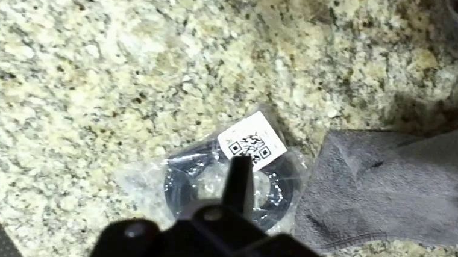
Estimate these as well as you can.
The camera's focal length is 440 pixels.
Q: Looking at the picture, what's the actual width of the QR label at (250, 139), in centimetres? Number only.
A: 4.9
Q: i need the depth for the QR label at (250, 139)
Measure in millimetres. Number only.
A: 417
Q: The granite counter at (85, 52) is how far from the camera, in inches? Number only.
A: 15.6
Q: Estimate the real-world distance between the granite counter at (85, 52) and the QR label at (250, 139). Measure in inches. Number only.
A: 6.6
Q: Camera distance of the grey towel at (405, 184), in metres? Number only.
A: 0.383
